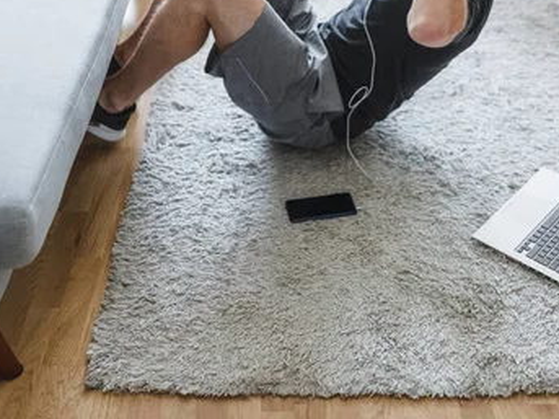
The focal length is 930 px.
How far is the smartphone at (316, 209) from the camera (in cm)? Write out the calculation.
Edges: (286, 212), (354, 202)
Physical size parallel to the image plane ~ 16.5 cm
Size in pixels = sqrt((354 - 286)**2 + (212 - 202)**2) = 69 px
Distance from the camera = focal length * physical size / size in pixels = 930 * 16.5 / 69 = 222.4 cm
